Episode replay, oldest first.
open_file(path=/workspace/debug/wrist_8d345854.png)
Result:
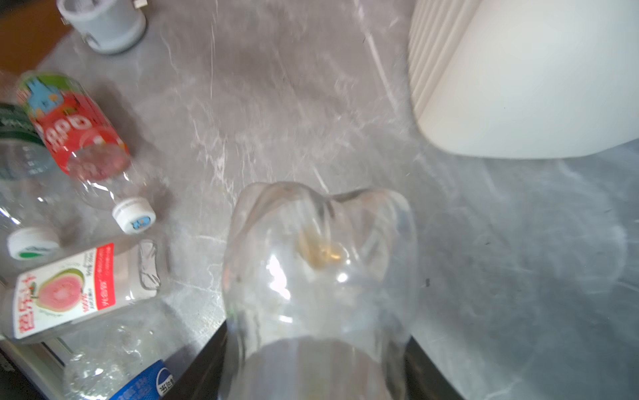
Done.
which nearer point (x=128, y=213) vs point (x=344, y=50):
Point (x=128, y=213).
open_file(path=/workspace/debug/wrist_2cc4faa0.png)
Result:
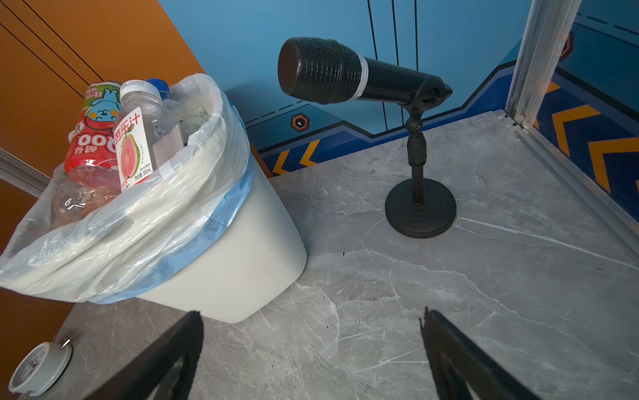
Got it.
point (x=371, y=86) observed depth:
20.5 centimeters.
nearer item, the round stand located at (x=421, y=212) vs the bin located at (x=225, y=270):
The bin.
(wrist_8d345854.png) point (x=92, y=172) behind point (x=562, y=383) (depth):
5.2 centimeters.
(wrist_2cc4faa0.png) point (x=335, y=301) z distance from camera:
36.1 centimeters.
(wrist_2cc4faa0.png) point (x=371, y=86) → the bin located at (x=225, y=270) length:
26.1 centimeters.
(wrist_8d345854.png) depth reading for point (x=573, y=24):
10.2 centimeters.
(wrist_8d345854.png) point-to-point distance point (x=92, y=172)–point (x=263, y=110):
19.5 centimeters.
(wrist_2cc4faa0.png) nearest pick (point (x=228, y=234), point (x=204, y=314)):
Point (x=228, y=234).
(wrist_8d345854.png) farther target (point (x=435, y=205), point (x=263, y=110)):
Point (x=263, y=110).
